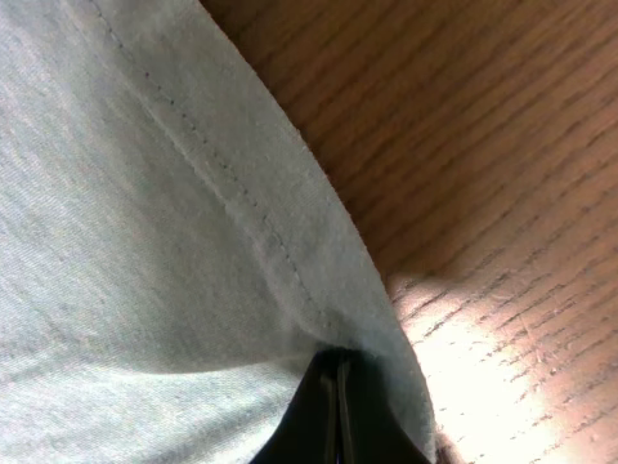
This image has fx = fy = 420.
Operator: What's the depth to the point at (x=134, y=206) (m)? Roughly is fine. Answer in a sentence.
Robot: Along the camera's viewing axis, the point at (x=134, y=206) is 0.09 meters out.
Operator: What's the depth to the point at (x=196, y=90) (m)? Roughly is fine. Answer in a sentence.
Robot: The distance between the lens and the point at (x=196, y=90) is 0.08 meters.
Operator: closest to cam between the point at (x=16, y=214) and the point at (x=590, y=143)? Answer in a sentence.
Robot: Comparing the point at (x=16, y=214) with the point at (x=590, y=143), the nearer to the camera is the point at (x=590, y=143).
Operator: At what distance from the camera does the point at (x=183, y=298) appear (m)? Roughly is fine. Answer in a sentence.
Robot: The depth at the point at (x=183, y=298) is 0.10 meters.
